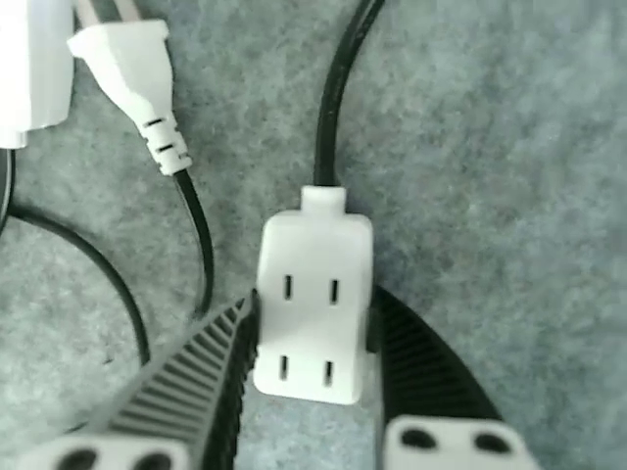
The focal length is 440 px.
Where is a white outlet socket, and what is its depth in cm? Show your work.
Position in the image: (313, 324)
Edge pixels: (307, 398), (320, 186)
Span in pixels = √((320 − 307)² + (398 − 186)²) = 212 px
Actual span ≈ 5.5 cm
Distance = focal length × actual span ÷ span in pixels = 440 × 5.5 ÷ 212 = 11.4 cm
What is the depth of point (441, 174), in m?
0.119
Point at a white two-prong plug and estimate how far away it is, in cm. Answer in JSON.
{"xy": [122, 59], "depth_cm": 10.7}
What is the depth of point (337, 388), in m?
0.114
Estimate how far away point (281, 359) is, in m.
0.117
